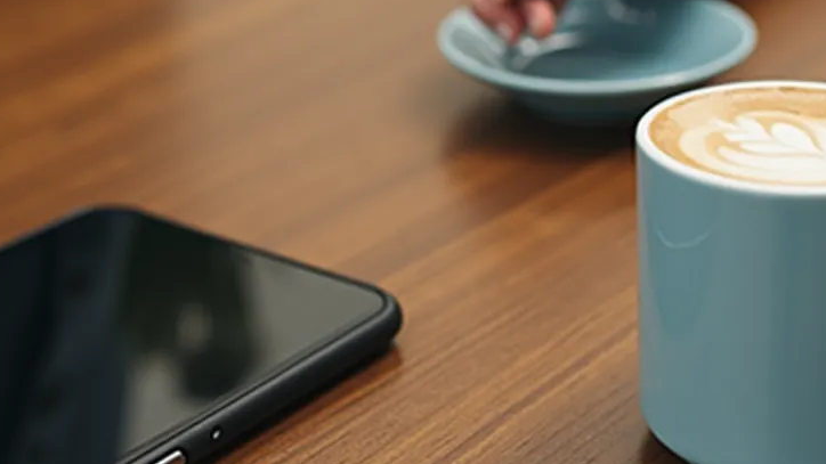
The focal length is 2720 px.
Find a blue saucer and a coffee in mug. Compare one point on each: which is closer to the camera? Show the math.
Blue saucer: pixel (607, 51), depth ≈ 104.1 cm
Coffee in mug: pixel (793, 136), depth ≈ 74.5 cm
Comparison: 74.5 < 104.1
Closer to the camera: coffee in mug
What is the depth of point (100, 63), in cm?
103.7
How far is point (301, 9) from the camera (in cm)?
109.2
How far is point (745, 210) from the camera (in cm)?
71.5
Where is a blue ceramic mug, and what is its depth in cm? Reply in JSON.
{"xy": [796, 283], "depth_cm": 71.8}
